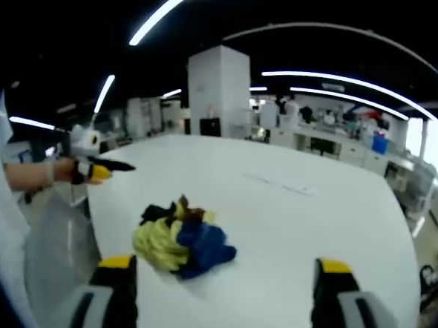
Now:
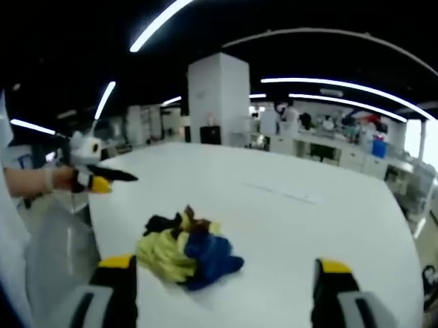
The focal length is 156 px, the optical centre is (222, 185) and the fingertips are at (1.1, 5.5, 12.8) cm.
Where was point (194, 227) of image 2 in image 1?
[188, 216]
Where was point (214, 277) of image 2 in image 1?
[208, 265]
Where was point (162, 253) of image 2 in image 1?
[156, 242]
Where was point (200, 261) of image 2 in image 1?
[193, 249]
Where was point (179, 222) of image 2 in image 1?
[173, 211]
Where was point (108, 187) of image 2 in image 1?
[107, 174]
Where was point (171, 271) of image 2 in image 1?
[165, 259]
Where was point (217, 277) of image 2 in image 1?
[210, 266]
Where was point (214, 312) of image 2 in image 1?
[208, 302]
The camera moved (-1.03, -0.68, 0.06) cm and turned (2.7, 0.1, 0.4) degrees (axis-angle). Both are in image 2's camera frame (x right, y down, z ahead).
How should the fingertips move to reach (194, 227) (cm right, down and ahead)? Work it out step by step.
Same point in image 1: (188, 216)
Lens distortion: small
Without the rotation = (188, 216) rotated by (-2.7, -0.1, -0.4) degrees = (188, 224)
Parallax in x = 188 − 194 = -6 px, too small to triangulate
Estimated depth ≈ 27.5 cm
Right of the camera ≈ -5.1 cm
Down from the camera ≈ 7.7 cm
Offset = (right, down, depth) − fingertips = (-5.1, 7.7, 27.5) − (1.1, 5.5, 12.8) = (-6.2, 2.2, 14.7) cm
Between the fingers? no
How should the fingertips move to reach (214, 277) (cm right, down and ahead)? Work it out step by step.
Same point in image 1: (208, 265)
Lens distortion: too large to triangulate
Estimated depth ≈ 23.5 cm
Right of the camera ≈ -1.3 cm
Down from the camera ≈ 15.8 cm
Offset = (right, down, depth) − fingertips = (-1.3, 15.8, 23.5) − (1.1, 5.5, 12.8) = (-2.4, 10.3, 10.7) cm
Between the fingers? no
